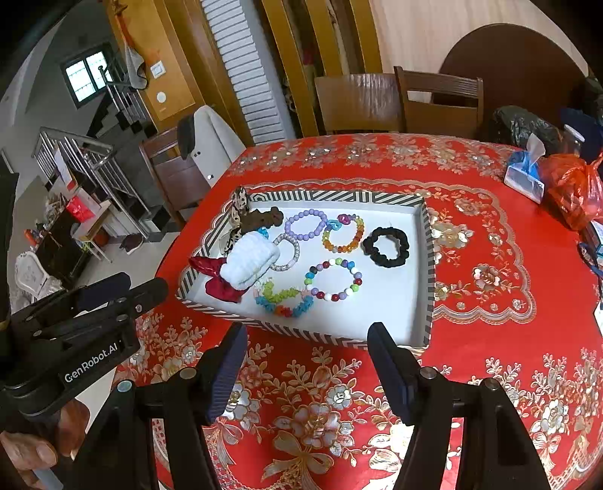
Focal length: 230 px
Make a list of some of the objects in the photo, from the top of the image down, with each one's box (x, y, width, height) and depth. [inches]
- wooden chair: [394, 66, 90, 72], 27.4 in
- wooden chair: [315, 73, 87, 60], 30.4 in
- wooden chair: [139, 127, 71, 103], 36.1 in
- brown hair scrunchie: [240, 207, 44, 27], 15.1 in
- beaded bracelet: [322, 214, 42, 39], 14.0 in
- black hair scrunchie: [362, 227, 47, 41], 11.4 in
- white fluffy scrunchie: [219, 231, 61, 59], 11.9 in
- dark red scrunchie: [189, 256, 59, 47], 11.4 in
- beaded bracelet: [304, 258, 59, 44], 11.1 in
- beaded bracelet: [262, 279, 38, 25], 12.2 in
- beaded bracelet: [255, 295, 59, 22], 11.3 in

